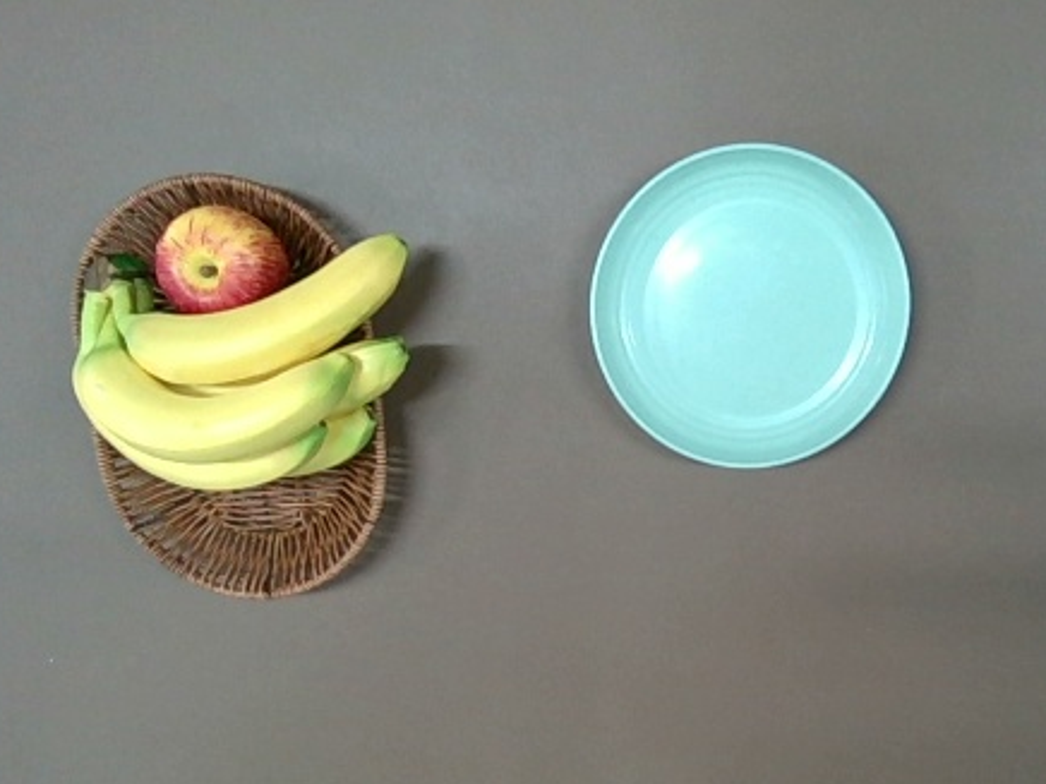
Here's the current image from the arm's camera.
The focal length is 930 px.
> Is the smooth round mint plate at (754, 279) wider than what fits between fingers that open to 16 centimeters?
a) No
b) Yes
b)
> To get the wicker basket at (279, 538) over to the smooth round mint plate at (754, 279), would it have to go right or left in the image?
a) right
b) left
a)
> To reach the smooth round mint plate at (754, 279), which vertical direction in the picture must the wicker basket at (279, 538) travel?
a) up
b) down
a)
